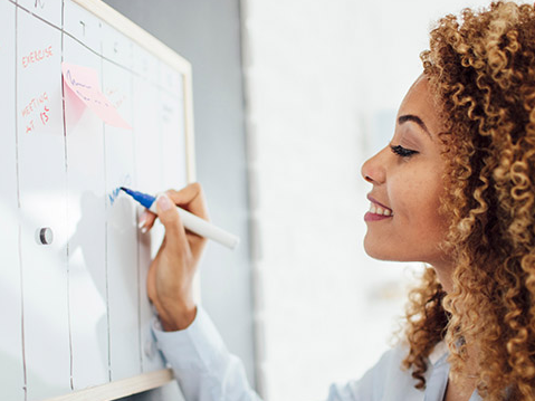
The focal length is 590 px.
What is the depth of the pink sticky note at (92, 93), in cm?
69.6
